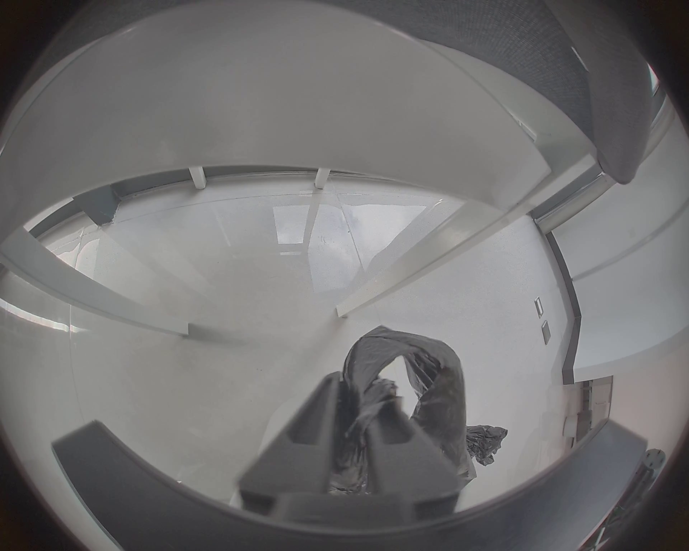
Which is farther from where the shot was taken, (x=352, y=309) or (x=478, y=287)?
(x=478, y=287)

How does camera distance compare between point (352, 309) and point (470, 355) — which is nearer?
point (352, 309)

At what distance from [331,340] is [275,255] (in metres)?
0.221

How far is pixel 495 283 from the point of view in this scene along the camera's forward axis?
0.658m

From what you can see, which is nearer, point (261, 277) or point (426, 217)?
point (261, 277)

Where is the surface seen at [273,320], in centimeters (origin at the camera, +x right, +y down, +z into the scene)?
(-14.4, 8.6, 35.0)

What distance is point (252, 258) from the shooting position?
1.237 ft

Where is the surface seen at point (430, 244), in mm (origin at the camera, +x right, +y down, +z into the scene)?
(74, -28, 154)

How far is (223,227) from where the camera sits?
0.375 m

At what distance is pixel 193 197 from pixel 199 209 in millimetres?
50

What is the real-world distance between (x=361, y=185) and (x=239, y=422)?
0.689 meters

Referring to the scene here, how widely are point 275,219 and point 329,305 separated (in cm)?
24.3

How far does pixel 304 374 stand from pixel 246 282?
0.717ft

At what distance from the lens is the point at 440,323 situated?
48.1 centimetres

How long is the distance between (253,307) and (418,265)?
31.7 centimetres

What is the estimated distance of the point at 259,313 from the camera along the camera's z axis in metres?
0.345

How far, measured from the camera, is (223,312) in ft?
1.055

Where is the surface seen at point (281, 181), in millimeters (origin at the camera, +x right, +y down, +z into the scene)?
(-181, -266, 471)

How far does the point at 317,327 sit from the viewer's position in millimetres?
374

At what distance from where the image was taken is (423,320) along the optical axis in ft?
1.529

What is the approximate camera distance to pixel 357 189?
21.86 inches
